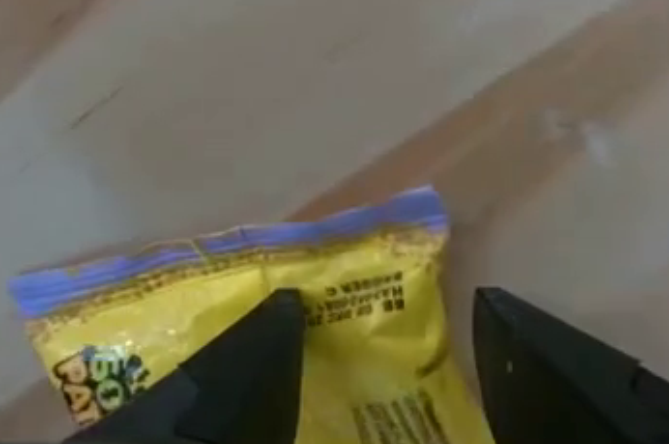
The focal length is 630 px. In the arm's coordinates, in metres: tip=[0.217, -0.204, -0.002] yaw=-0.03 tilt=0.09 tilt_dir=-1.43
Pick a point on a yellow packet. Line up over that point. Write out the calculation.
Yellow packet: pixel (362, 365)
Going straight down, the gripper lands at: (390, 313)
Gap right in the image ≈ -0.006 m
Gap up in the image ≈ -0.009 m
Image right, in the arm's axes = (cos(yaw), sin(yaw)) = (cos(-0.03), sin(-0.03)) = (1.000, -0.030)
Image up, in the arm's axes = (-sin(yaw), cos(yaw)) = (0.030, 1.000)
Move = gap right * image right + gap up * image up = -0.006 * (1.000, -0.030) + (-0.009) * (0.030, 1.000) = (-0.006, -0.009) m
New position = tip + move = (0.217, -0.204) + (-0.006, -0.009) = (0.211, -0.213) m
Length of the move = sqrt((-0.006)^2 + (-0.009)^2) = 0.011 m
Lined up before the move (within 0.02 m)? 0.011 < 0.02, so yes
